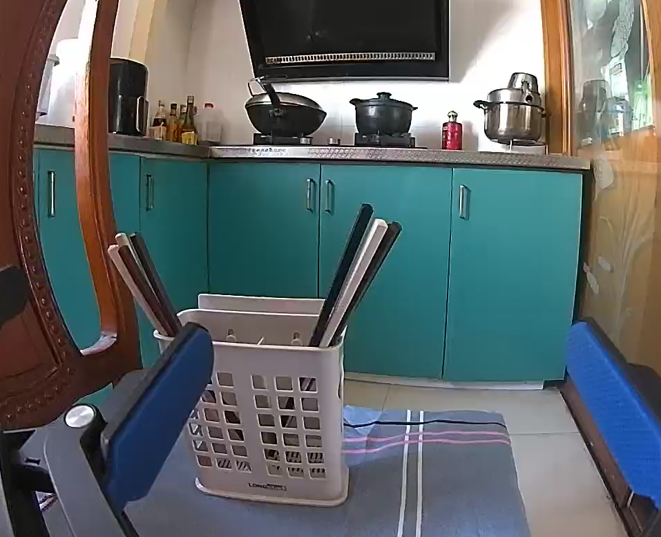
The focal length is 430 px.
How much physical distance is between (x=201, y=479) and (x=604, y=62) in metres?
1.373

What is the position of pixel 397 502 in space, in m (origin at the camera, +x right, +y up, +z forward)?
(0.049, -0.201, 0.321)

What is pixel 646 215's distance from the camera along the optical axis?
30.41 inches

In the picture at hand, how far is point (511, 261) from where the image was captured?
125.6 cm

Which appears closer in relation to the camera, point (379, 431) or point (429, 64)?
point (379, 431)

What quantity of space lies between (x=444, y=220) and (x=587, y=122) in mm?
609

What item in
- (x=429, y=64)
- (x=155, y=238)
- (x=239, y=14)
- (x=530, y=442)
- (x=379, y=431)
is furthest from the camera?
(x=239, y=14)

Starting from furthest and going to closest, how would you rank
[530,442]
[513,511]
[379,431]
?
[530,442], [379,431], [513,511]

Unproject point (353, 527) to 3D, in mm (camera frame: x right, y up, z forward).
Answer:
(11, -211, 299)

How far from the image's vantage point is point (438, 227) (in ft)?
4.252

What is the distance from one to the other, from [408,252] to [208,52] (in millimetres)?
1465

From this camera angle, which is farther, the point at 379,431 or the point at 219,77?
the point at 219,77

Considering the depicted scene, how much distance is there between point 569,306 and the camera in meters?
1.232

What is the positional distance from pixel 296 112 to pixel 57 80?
888 millimetres

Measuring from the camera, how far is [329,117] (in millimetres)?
1774

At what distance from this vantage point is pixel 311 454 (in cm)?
32.1

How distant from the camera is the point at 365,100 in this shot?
1.500m

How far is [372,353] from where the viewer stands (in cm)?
143.9

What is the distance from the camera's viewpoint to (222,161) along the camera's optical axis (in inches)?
56.90

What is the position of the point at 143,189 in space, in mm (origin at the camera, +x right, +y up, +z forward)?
(-553, 211, 1147)

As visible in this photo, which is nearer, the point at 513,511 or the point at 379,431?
the point at 513,511

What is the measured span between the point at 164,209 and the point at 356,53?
3.436ft

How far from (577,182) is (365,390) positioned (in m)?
0.968
